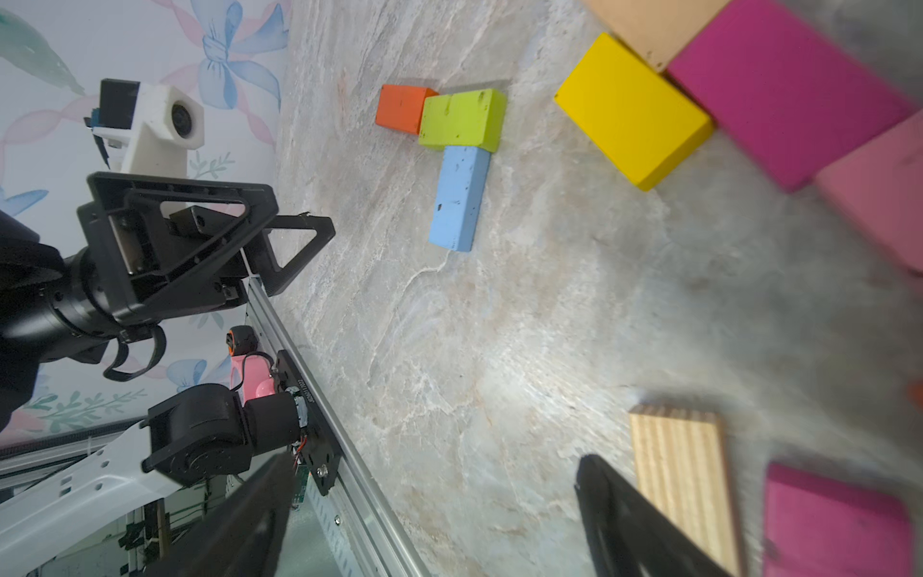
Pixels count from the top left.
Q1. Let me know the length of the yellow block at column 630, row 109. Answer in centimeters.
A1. 6.3 centimetres.

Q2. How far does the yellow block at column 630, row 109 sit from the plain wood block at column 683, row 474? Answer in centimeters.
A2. 13.9 centimetres.

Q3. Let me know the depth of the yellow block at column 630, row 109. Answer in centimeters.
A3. 13.6 centimetres.

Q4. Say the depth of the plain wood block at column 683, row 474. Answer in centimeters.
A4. 12.5 centimetres.

